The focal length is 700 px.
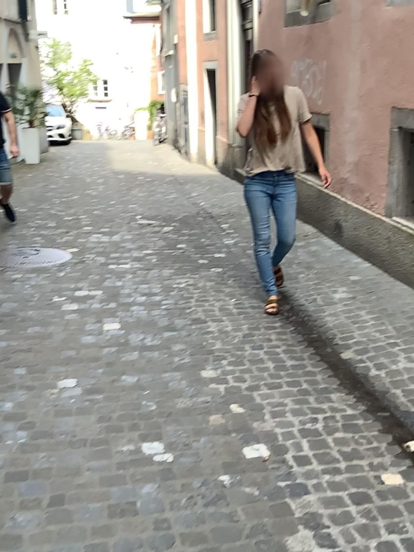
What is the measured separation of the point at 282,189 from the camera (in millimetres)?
4417

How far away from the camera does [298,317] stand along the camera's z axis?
14.7ft

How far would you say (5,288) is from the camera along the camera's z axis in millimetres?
4948

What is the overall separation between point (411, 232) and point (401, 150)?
62 centimetres

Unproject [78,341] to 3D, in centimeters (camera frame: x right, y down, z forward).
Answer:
(-73, 37, 406)

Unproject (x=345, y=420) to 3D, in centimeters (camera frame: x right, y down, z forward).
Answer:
(63, 65, 317)

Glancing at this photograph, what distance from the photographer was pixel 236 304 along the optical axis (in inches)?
187

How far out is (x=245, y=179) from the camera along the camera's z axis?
450 centimetres

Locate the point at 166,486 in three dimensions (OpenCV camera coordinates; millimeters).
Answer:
(-147, 780, 2639)

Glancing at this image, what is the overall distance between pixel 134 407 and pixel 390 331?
5.42 feet

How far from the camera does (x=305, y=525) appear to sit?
2419 millimetres

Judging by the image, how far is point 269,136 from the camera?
431 centimetres

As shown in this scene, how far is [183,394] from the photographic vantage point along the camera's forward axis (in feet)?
11.2

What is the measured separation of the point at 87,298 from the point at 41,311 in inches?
14.7

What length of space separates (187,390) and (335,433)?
79 cm

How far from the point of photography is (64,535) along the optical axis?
2336mm
